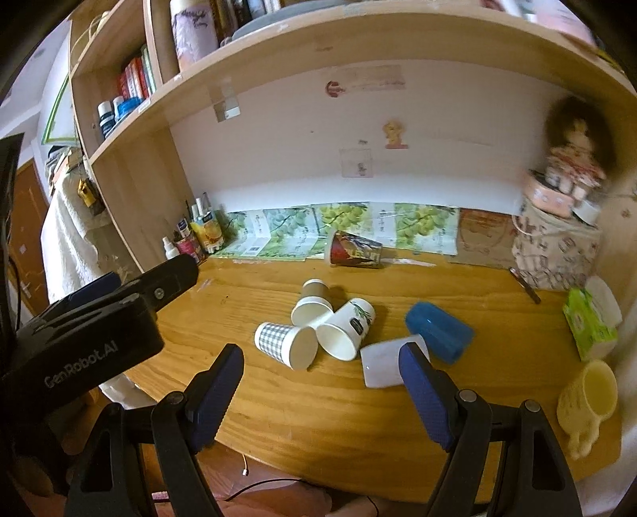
So how far away from us is the spot at (x=470, y=169) in this picture? Reply in plain English.
The camera is 413 mm from the spot at (x=470, y=169).

Which is more close to camera, the spot at (x=340, y=159) or the spot at (x=358, y=479)? Reply in plain English.
Pretty sure it's the spot at (x=358, y=479).

The spot at (x=421, y=244) — depth? Reply in plain English.
Depth: 559 mm.

how far is the spot at (x=470, y=169) from the spot at (x=330, y=453) in real life
Reply in plain English.
Approximately 572 mm.

Camera-to-spot at (x=299, y=469) range? Reply in plain English.
It's 247 mm away.

How far off is the spot at (x=358, y=479) from the spot at (x=377, y=311)? Reply in plain English.
That's roughly 285 mm.

Looking at this photo, what's the depth of the spot at (x=330, y=453)? Reply in plain English.
259 mm.

